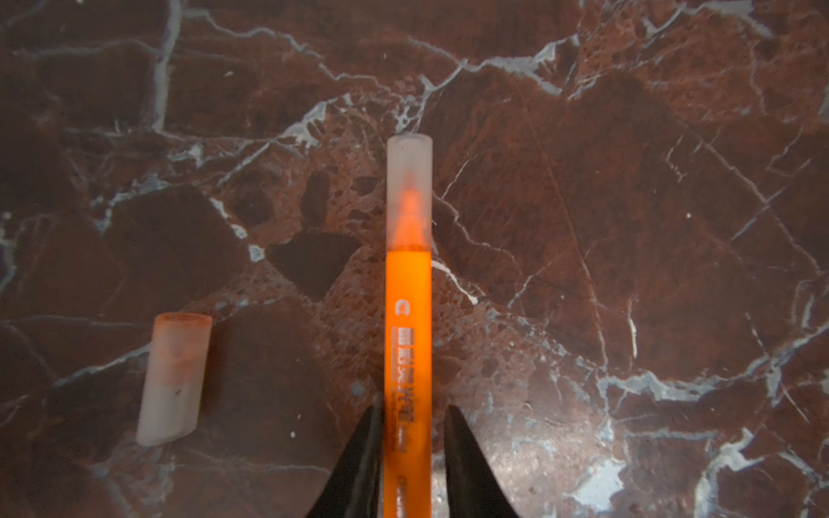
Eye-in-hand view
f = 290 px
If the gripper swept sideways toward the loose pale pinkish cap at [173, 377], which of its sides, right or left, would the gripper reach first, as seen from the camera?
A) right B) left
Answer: A
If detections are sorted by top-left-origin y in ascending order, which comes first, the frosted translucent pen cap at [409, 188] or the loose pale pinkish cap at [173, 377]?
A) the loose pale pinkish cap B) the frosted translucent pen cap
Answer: B
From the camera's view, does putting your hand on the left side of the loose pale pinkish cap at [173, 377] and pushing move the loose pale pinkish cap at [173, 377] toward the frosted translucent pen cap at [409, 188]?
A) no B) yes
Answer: B
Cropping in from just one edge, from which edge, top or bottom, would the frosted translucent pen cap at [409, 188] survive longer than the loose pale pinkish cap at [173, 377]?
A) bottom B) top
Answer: A
